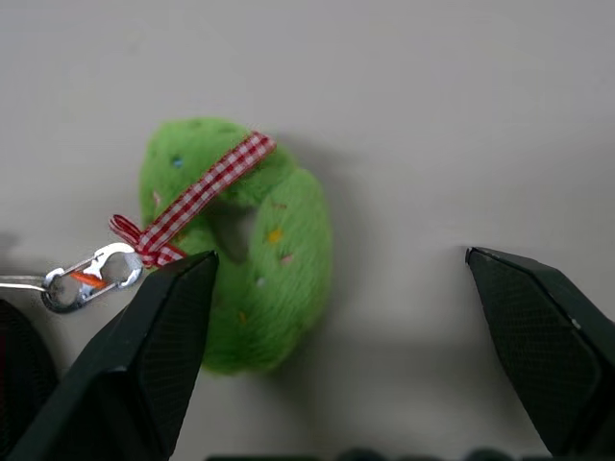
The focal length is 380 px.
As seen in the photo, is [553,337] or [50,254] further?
[50,254]

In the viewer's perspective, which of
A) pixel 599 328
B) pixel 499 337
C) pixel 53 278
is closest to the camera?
pixel 599 328

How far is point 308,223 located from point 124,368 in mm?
52

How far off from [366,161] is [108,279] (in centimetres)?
8.6

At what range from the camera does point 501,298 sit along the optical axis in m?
0.085

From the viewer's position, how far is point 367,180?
11.2cm

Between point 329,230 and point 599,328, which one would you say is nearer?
point 599,328

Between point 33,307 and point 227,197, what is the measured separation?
0.236 feet

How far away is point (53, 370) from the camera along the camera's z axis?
0.354 ft

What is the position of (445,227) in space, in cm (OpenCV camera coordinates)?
(4.0, -0.1, 10.5)

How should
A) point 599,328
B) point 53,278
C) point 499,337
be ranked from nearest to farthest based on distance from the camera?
point 599,328
point 499,337
point 53,278

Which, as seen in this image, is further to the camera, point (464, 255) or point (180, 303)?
point (464, 255)

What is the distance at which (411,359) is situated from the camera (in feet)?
0.315

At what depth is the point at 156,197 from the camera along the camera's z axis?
0.104 m

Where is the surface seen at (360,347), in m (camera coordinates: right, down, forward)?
(0.015, 0.030, 0.098)

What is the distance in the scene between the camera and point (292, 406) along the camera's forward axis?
0.308 ft

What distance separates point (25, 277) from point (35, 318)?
14mm

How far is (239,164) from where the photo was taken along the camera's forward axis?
0.315ft

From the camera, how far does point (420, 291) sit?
100 mm

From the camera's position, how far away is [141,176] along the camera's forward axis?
4.25 inches

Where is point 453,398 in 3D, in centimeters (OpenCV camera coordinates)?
(3.6, 4.1, 9.1)

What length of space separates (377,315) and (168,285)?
0.054 metres

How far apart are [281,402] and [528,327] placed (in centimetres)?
5.9
